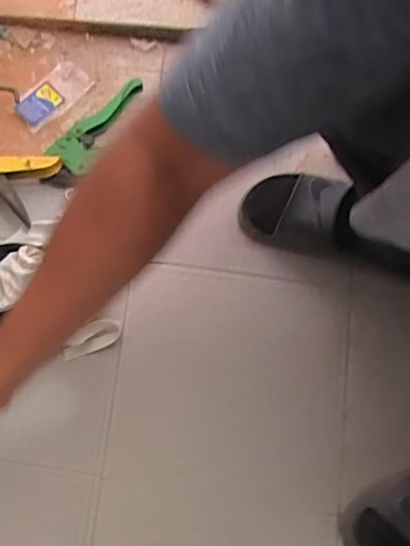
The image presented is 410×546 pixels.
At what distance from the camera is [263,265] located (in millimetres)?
687

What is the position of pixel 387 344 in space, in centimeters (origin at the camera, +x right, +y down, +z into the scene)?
(23.7, 10.9, 69.2)

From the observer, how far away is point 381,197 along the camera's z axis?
1.083 feet

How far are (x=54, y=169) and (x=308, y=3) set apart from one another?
463 mm

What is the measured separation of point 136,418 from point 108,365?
0.259 ft

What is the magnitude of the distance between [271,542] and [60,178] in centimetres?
56.4

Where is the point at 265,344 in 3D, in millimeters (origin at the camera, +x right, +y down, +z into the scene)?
(72, 102, 640)

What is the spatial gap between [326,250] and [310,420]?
8.93 inches

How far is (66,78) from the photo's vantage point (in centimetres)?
72.7

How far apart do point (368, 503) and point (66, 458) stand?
371mm

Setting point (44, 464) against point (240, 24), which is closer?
point (240, 24)

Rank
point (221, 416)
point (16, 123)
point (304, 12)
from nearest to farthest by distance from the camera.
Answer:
point (304, 12) → point (221, 416) → point (16, 123)

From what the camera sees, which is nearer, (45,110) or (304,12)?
(304,12)

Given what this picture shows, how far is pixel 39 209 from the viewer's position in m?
0.66

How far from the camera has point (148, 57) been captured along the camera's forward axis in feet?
2.54

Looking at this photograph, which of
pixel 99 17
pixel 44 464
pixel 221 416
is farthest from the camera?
pixel 99 17

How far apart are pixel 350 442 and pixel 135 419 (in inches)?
11.03

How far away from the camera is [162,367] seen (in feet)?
1.96

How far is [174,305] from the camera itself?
2.096 feet

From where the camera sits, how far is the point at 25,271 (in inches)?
21.25

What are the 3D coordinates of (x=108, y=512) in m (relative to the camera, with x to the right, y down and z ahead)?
(-0.120, 0.301, 0.516)

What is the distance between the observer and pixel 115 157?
1.137 ft

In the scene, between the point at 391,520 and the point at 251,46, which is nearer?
the point at 251,46
